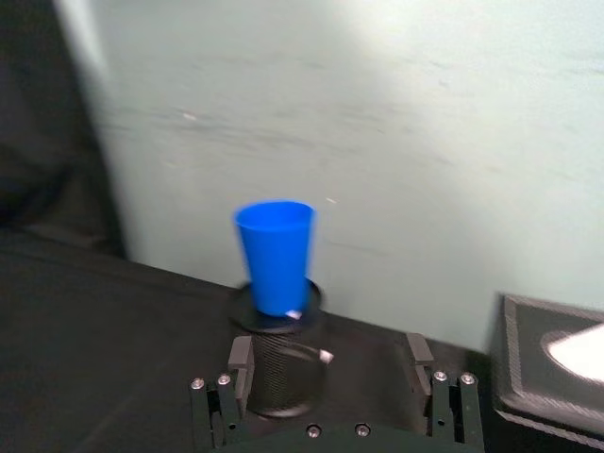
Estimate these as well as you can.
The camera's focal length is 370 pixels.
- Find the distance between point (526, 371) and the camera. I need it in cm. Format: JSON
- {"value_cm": 24.6}
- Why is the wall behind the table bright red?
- It isn't red; it's pale grey.
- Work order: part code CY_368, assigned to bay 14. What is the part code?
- The part code is CY_368.
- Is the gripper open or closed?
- The gripper is open.
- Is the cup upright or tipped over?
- Upright.
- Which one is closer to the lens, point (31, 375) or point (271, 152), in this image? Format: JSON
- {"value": "point (31, 375)"}
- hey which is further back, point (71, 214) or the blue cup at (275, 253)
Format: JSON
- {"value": "point (71, 214)"}
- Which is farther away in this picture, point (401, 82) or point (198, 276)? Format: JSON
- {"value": "point (198, 276)"}
